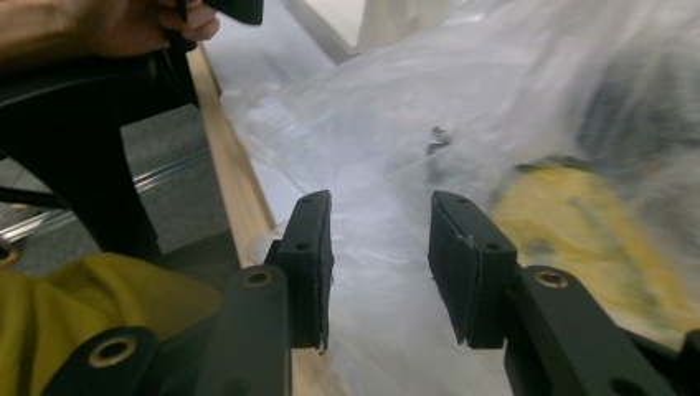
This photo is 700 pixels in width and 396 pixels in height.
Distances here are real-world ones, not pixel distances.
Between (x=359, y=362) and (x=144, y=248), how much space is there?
1.315ft

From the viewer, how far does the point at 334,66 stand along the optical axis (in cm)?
33.1

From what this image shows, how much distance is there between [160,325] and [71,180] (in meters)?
0.222

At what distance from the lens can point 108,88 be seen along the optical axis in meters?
0.317

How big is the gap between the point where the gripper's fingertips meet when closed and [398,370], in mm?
82

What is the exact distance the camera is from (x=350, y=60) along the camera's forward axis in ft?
1.031

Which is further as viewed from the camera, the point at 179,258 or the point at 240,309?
the point at 179,258

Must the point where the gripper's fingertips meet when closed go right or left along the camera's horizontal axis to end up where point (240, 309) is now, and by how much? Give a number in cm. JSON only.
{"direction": "left", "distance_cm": 2.7}

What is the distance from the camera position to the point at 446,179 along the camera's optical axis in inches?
8.64

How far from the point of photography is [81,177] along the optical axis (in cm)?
37.2

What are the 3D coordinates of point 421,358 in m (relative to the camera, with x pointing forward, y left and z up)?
(0.157, -0.032, -0.071)

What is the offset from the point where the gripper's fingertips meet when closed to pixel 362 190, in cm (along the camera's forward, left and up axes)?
(11.4, 0.1, 1.1)

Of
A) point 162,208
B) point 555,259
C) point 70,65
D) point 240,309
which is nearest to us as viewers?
point 240,309

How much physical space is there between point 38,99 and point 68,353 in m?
0.209

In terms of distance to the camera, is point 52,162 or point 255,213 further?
point 52,162

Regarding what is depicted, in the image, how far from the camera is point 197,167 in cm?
149.4

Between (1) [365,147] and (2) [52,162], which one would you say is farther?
(2) [52,162]

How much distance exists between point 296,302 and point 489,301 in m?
0.040

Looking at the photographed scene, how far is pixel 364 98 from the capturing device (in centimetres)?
29.1

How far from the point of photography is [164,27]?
0.300m

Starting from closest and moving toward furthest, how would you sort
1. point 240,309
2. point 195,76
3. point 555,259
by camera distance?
point 240,309 < point 555,259 < point 195,76

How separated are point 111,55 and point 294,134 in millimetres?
181

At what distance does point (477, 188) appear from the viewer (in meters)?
0.208

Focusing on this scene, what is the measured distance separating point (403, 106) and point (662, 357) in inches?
9.08

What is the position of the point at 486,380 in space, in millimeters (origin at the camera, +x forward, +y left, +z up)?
(147, -56, -75)

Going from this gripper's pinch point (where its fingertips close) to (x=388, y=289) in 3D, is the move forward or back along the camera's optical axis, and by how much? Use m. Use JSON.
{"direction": "forward", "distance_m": 0.068}

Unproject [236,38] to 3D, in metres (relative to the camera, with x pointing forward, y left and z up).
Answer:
(0.414, 0.130, 0.184)
